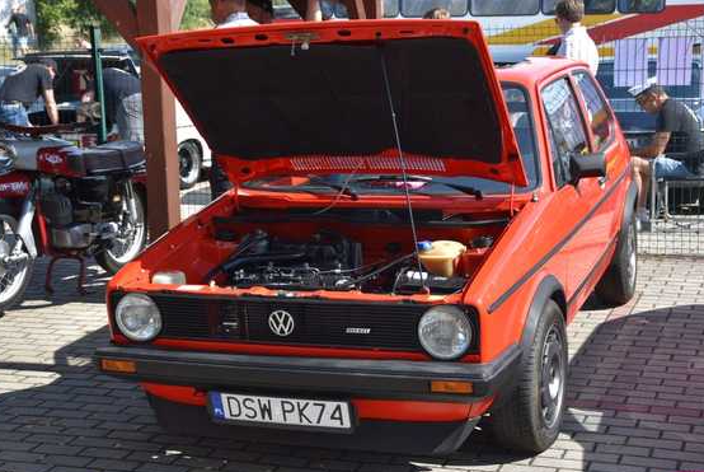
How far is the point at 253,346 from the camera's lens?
4721 millimetres

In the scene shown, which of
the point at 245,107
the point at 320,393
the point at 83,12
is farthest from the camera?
the point at 83,12

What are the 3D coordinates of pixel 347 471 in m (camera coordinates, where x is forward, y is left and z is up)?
(4.97, 0.02, -1.06)

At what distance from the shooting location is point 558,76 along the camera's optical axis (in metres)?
6.34

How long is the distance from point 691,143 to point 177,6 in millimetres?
5583

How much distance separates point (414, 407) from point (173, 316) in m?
1.15

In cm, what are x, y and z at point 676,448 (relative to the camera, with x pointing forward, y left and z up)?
(505, -149, -98)

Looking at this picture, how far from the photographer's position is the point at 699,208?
1033 centimetres

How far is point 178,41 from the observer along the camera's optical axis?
5221mm

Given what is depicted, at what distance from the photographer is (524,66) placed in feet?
20.2

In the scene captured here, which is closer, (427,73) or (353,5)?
(427,73)

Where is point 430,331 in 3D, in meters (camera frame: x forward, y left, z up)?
(4.45, -0.32, -0.39)

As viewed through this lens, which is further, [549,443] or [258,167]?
[258,167]

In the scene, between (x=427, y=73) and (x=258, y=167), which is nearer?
(x=427, y=73)

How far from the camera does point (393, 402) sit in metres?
4.54

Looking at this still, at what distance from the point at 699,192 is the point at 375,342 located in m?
6.77

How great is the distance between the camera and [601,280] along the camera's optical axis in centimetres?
746

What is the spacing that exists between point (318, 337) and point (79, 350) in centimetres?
294

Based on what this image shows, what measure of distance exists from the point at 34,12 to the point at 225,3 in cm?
3099

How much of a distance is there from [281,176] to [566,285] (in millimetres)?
1636

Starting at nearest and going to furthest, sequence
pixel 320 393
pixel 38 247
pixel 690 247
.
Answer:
1. pixel 320 393
2. pixel 38 247
3. pixel 690 247

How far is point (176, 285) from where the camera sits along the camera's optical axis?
16.3 ft

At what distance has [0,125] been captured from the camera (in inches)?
334
